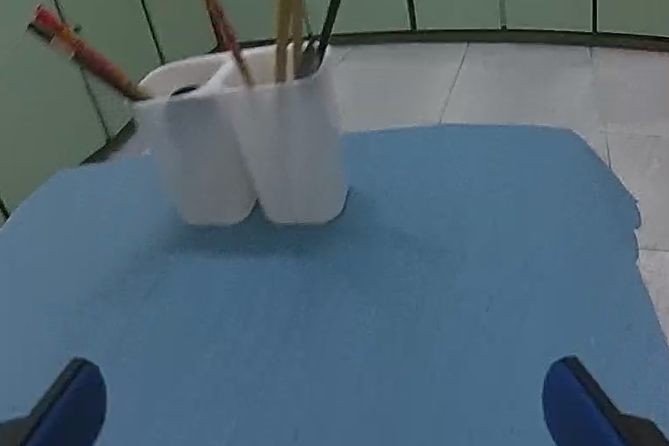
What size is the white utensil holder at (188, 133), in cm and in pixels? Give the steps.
Real size ≈ 14.0 cm
Edges: (176, 62), (209, 225)
Size in the image = sqrt((209 - 176)^2 + (225 - 62)^2) = 166 px
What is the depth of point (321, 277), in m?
0.366
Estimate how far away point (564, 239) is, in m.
0.349
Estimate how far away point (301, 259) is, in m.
0.385
